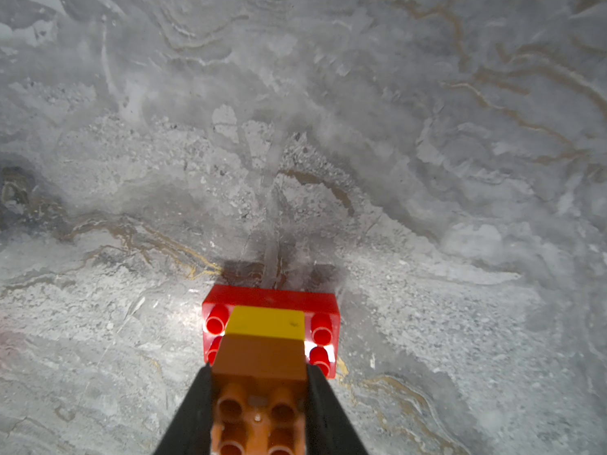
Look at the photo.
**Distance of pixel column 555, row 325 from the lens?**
Looks like 0.148 m.

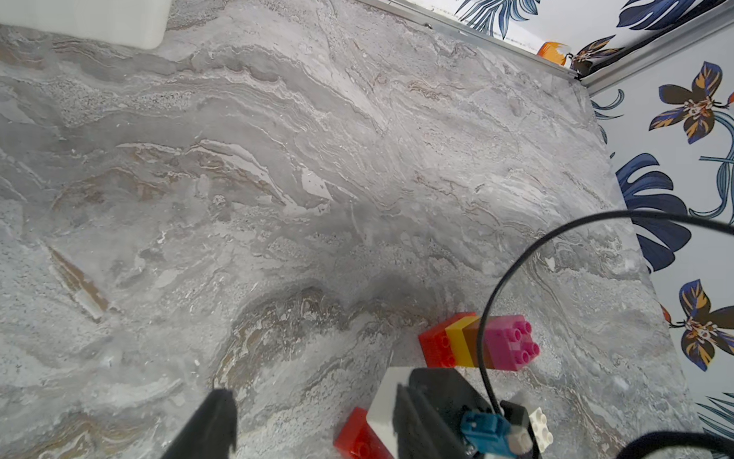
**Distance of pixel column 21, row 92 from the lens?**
Looks like 0.189 m.

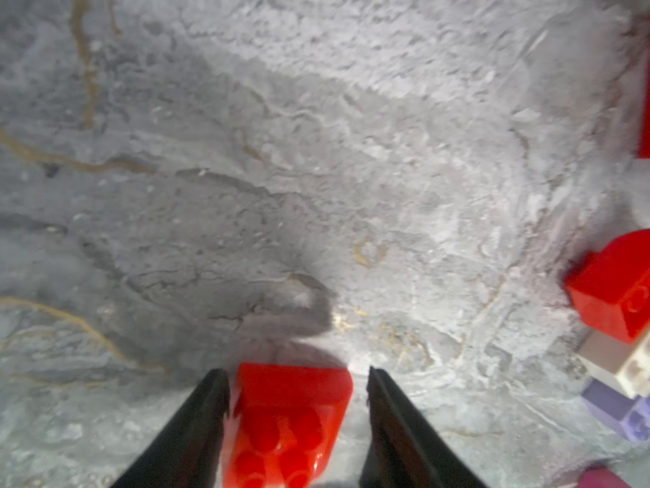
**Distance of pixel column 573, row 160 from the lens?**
Looks like 0.138 m.

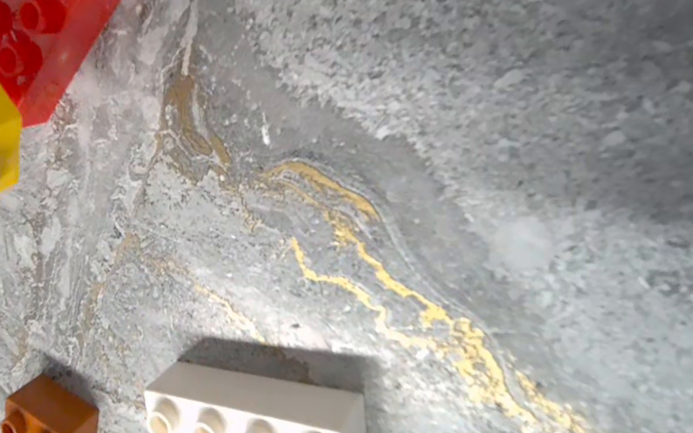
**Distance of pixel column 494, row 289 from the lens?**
Looks like 0.155 m.

